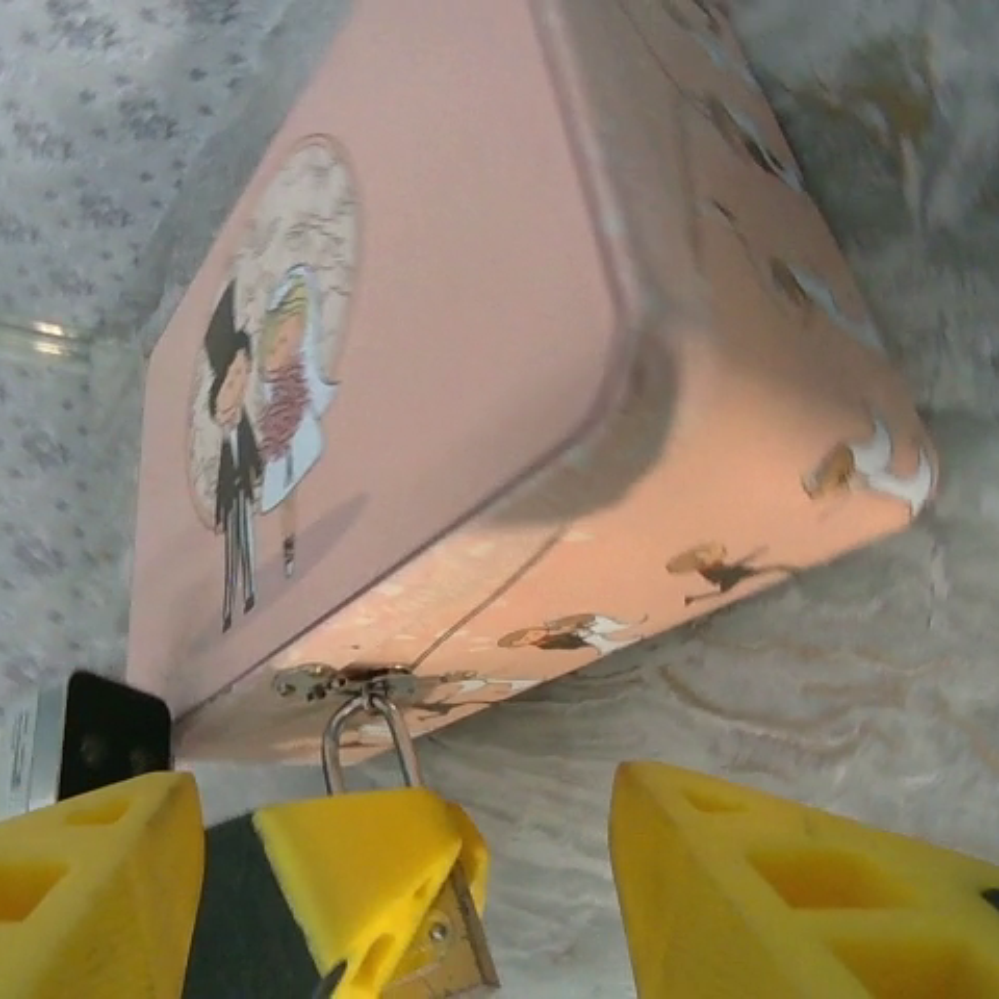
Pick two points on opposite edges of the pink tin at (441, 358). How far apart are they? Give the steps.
Real size ≈ 18.4 cm
Edges: (316, 74), (577, 666)
Size in pixels = √((577 - 316)² + (666 - 74)²) = 647 px
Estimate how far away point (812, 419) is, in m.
0.128
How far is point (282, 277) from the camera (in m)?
0.237
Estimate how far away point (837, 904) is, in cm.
7.2
